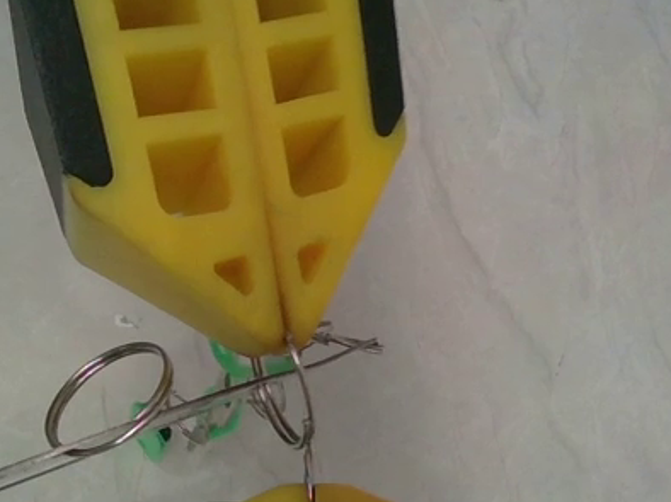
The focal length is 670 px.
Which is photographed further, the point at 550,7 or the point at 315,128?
the point at 550,7

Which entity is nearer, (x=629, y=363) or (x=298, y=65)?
(x=298, y=65)

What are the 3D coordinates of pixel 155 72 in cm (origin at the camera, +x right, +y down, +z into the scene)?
(-2.3, -2.3, 8.7)

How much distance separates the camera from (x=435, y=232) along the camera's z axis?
16.62 inches

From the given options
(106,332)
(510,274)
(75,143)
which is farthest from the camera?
(510,274)

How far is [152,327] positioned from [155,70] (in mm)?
238

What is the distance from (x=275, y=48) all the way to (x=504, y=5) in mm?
505

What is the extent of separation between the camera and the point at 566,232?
0.489 meters

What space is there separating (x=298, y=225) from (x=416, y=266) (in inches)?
12.39

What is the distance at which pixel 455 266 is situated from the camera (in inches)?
16.61

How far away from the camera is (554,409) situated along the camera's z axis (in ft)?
1.390

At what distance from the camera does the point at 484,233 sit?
44.4cm

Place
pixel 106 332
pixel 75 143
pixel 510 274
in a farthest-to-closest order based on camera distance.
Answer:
pixel 510 274 → pixel 106 332 → pixel 75 143

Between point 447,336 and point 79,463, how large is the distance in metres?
0.218

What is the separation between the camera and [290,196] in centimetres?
9.4

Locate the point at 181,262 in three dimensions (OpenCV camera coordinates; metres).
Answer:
(-0.021, 0.002, 0.088)

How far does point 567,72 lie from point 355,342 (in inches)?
13.16

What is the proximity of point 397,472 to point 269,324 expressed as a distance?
27.9cm

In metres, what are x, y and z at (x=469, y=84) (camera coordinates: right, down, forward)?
(0.095, -0.119, 0.489)

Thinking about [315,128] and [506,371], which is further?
[506,371]

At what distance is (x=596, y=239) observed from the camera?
50.3 centimetres

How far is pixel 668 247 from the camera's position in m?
0.548

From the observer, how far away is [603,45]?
60.3cm
